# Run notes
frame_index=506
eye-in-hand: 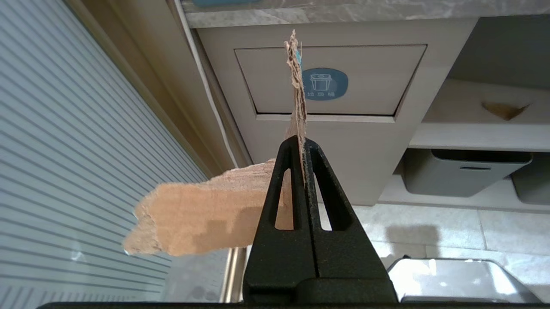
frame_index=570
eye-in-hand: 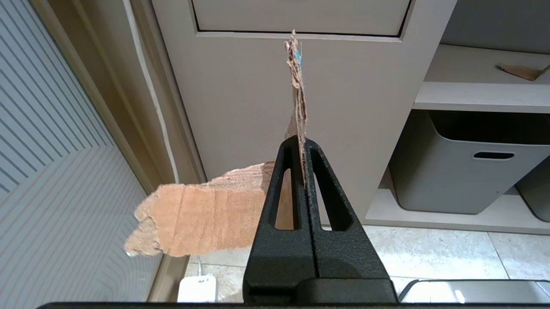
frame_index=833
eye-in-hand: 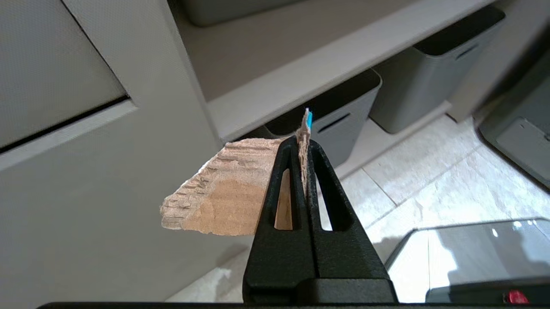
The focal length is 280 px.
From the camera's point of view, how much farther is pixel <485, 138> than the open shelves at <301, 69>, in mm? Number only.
433
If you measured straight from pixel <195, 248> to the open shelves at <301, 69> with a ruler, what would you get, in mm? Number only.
389
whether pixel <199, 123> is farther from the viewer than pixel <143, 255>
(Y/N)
N
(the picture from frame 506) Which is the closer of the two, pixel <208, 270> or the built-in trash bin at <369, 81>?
built-in trash bin at <369, 81>
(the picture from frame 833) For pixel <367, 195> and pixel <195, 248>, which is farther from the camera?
pixel <367, 195>
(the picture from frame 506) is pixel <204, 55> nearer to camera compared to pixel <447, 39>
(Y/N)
N
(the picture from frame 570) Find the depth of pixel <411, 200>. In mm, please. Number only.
770
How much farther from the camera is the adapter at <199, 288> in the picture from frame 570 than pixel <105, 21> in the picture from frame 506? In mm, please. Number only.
322
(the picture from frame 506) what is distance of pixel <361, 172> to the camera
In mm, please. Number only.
828
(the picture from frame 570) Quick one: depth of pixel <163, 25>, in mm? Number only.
405
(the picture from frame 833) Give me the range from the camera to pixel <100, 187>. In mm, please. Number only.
296
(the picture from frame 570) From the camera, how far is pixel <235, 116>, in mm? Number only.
529
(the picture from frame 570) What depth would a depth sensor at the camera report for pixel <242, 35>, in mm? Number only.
413
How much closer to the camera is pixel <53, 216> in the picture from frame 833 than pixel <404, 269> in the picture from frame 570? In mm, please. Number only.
446
